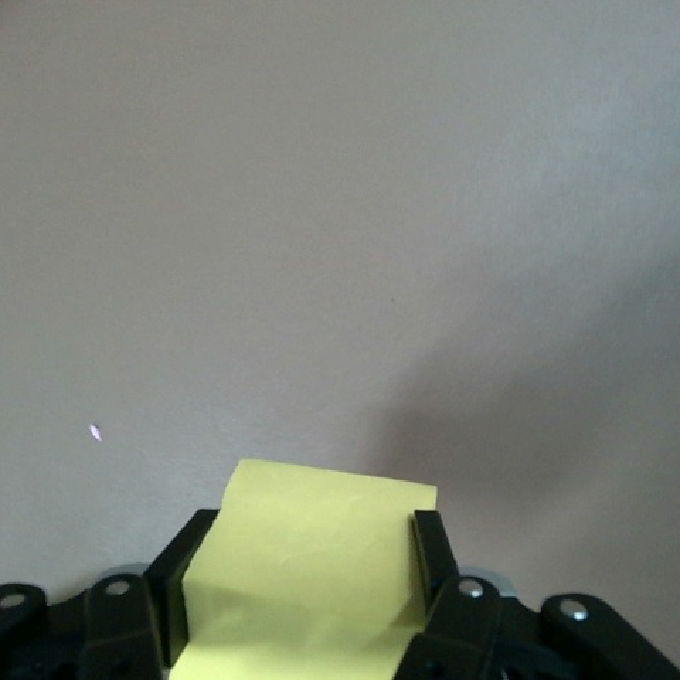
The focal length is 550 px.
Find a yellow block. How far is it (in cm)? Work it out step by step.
Position in the image: (310, 574)
Edge pixels: (188, 567), (423, 589)
Apparent span = √((423 − 188)² + (589 − 567)²) = 236 px
Real span ≈ 5.3 cm
Depth = focal length × real span ÷ apparent span = 550 × 5.3 ÷ 236 = 12.4 cm
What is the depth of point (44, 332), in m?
0.30
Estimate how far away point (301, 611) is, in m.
0.12
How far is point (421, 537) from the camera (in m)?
0.14
